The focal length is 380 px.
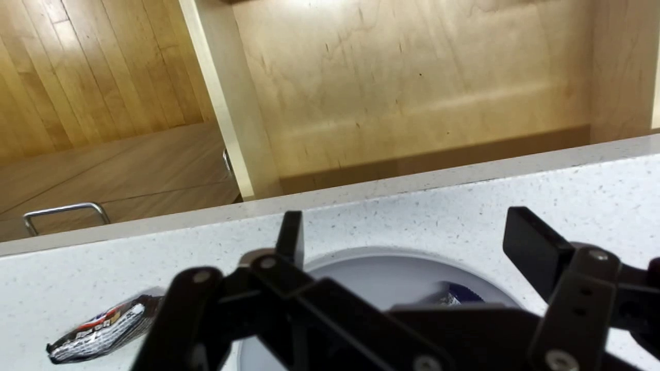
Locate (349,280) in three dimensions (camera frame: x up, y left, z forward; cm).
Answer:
(-7.5, -1.3, 29.9)

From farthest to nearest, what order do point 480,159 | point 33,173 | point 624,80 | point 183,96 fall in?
point 183,96, point 33,173, point 480,159, point 624,80

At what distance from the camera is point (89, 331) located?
322mm

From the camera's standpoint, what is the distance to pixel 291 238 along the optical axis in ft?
0.437

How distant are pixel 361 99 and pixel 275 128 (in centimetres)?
10.3

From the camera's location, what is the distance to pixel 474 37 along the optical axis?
14.76 inches

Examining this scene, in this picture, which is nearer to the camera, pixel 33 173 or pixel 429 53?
pixel 429 53

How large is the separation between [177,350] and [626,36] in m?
0.401

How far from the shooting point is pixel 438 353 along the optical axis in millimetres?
74

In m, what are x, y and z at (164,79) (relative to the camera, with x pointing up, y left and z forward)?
(0.331, 0.522, 1.177)

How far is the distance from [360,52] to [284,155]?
14.2cm

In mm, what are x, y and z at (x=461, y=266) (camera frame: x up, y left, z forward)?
(-64, -101, 296)

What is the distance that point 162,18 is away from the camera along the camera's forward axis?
1.115 m

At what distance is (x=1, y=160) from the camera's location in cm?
136.3

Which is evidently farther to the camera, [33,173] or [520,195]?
[33,173]

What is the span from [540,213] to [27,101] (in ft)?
5.135

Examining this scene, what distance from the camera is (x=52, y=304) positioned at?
33.5cm

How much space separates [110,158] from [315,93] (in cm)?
63.4

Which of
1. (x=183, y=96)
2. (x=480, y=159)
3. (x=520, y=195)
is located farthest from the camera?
(x=183, y=96)

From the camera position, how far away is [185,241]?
0.305m

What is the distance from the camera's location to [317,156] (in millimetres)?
438

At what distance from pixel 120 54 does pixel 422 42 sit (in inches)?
43.80

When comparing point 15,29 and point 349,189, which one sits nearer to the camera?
point 349,189
